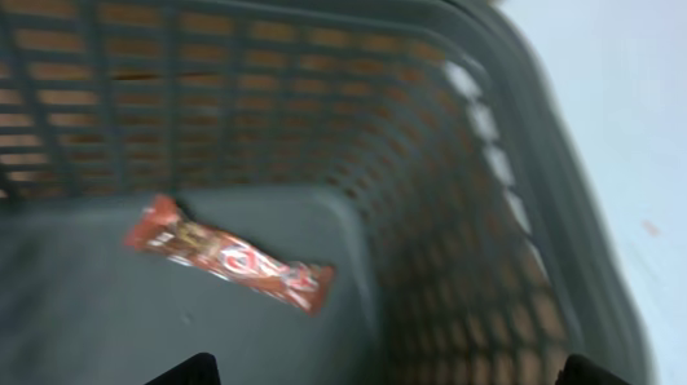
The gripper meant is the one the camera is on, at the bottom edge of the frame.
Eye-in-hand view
The left/right gap between the gripper fingers and the basket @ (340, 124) measures 1.5 in left.
Along where the gripper points, the separation between its tips and the basket is 11.0 in.
